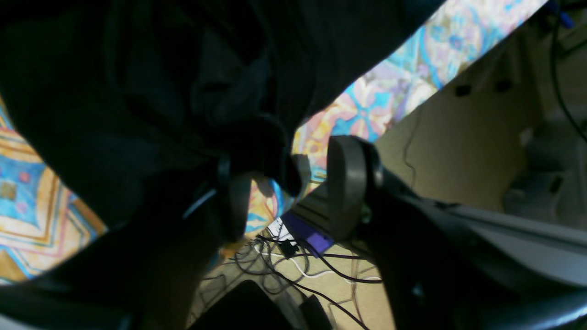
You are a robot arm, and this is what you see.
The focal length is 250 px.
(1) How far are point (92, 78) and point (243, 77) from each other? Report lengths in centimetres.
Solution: ~7.0 centimetres
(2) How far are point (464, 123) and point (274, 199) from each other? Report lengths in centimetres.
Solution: ~146.6 centimetres
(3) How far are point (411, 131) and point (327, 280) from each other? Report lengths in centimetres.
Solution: ~78.5 centimetres
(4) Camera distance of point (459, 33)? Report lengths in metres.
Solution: ~0.231 metres
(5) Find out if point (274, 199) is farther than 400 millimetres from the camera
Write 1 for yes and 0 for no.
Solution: 0
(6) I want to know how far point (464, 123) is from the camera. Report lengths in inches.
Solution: ~51.0 inches
